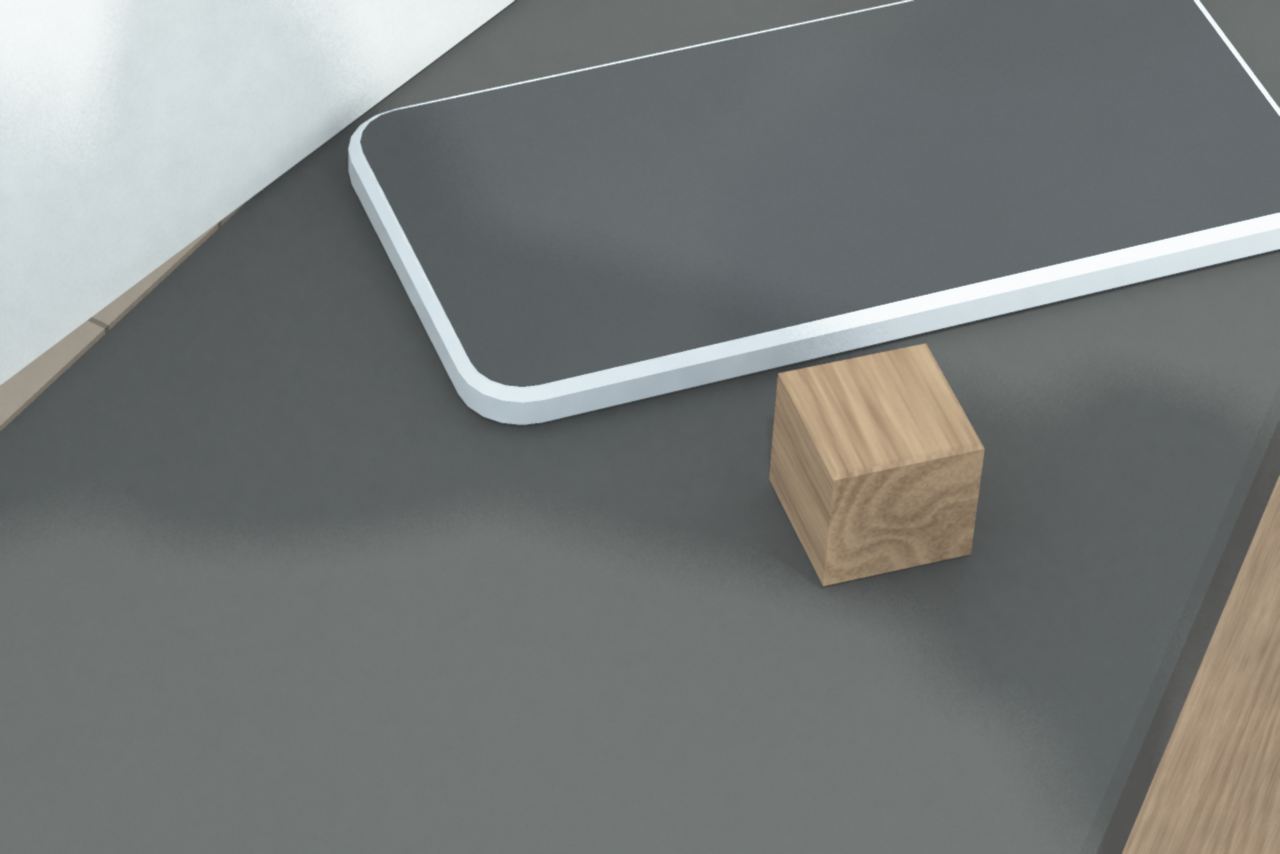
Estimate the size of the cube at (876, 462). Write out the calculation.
True span ≈ 3.4 cm
Opposite edges: (854, 358), (899, 569)
Span in pixels = sqrt((899 - 854)^2 + (569 - 358)^2) = 216 px
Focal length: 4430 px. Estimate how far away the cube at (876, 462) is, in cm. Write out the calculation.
Distance = focal length * true span / span in pixels = 4430 * 3.4 / 216 = 69.7 cm
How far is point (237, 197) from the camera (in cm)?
75.4
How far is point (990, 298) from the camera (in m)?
0.74
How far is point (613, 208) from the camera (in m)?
0.75
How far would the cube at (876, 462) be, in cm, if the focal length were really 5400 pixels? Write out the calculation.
Distance = focal length * true span / span in pixels = 5400 * 3.4 / 216 = 85.0 cm
